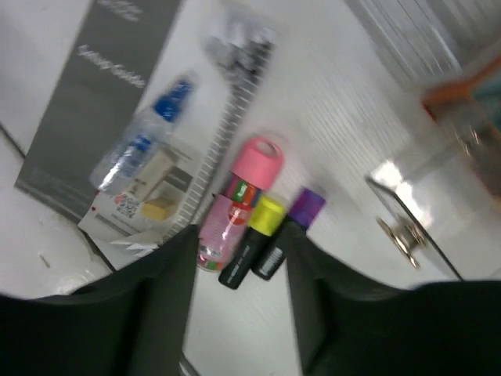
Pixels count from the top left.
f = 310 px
### What's the left-right separation from the fingertips to the blue cap at (167, 107)?
left by 6.9 centimetres

### how far forward along the gripper's pointing direction is the blue cap at (167, 107) relative to the finger tips
roughly 15.3 centimetres

